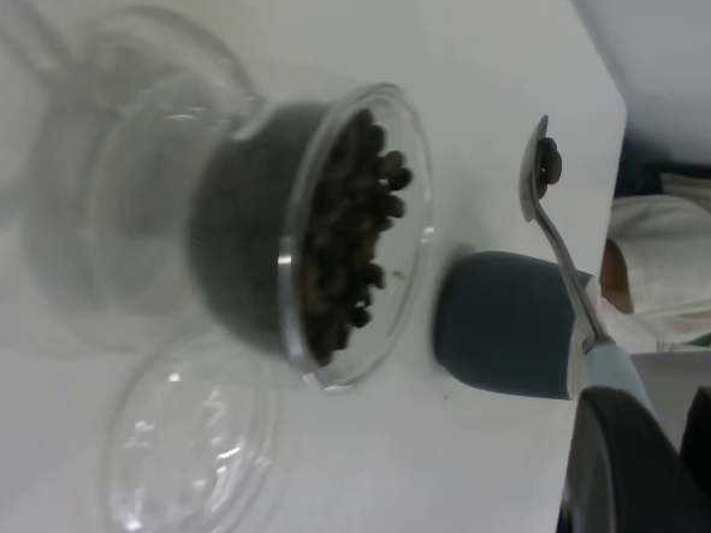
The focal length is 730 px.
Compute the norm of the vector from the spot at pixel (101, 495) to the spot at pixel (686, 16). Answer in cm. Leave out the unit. 76.7
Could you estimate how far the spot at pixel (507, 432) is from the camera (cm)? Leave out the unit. 68.4
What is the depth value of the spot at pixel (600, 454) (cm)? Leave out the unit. 10.2
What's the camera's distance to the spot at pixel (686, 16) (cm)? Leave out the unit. 78.2
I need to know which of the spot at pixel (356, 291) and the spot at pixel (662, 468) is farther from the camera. spot at pixel (356, 291)
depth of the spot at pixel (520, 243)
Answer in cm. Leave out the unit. 63.6
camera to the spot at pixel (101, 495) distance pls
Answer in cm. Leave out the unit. 24.9
